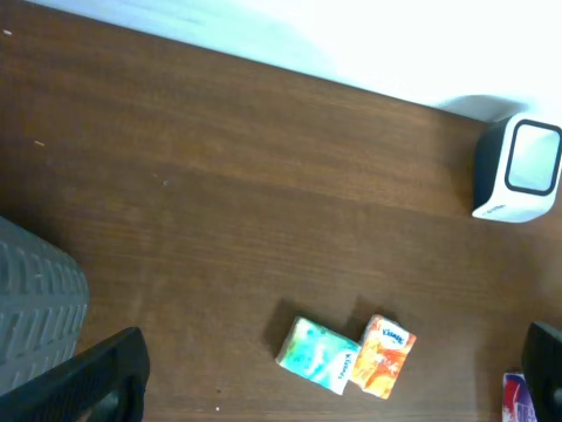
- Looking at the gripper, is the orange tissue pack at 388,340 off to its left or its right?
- right
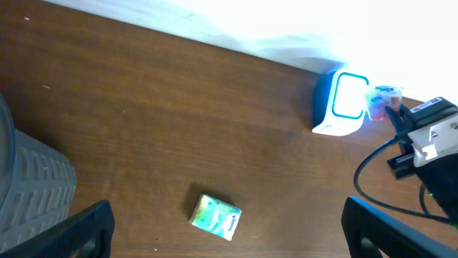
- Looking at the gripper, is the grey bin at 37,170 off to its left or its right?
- left
